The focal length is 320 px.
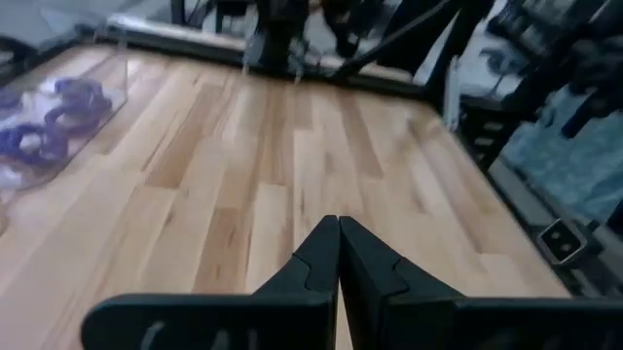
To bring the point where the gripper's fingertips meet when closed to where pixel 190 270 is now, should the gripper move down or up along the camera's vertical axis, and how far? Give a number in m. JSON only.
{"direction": "down", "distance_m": 0.061}

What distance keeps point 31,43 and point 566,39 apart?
1.006m

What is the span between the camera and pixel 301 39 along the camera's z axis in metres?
0.654

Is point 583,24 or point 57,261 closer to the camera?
point 57,261

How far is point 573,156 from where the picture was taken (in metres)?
2.276

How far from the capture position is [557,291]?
1.135 ft

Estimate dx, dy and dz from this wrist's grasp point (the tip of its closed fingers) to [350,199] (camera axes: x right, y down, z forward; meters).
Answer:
(0.035, 0.007, 0.282)

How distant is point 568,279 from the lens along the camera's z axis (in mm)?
356

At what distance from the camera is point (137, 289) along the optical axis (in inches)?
9.80

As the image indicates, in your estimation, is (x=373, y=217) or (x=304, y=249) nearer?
(x=304, y=249)

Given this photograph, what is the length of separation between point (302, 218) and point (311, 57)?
0.488 metres

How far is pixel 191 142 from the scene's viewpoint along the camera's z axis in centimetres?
41.4

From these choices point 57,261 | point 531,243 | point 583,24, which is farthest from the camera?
point 583,24

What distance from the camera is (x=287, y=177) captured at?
39.7 centimetres

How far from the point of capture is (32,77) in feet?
1.491

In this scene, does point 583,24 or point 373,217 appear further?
point 583,24

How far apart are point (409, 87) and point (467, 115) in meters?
0.165

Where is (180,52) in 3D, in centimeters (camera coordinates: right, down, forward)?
(-27.1, -25.7, 63.5)

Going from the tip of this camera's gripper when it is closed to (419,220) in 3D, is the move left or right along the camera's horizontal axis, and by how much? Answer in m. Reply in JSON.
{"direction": "right", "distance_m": 0.120}

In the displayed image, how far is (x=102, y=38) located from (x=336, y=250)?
72.8 centimetres

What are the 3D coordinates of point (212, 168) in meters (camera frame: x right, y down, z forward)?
(-0.123, -0.012, 0.380)

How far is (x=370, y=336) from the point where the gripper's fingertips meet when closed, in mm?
43

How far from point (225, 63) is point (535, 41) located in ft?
2.405

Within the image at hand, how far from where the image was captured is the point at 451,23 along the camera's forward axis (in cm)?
64.6

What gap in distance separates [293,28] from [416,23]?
0.833ft

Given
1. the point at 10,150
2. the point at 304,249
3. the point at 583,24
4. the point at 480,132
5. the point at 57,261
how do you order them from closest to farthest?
1. the point at 304,249
2. the point at 57,261
3. the point at 10,150
4. the point at 583,24
5. the point at 480,132

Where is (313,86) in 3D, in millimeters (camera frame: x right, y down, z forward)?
(-1, -192, 654)
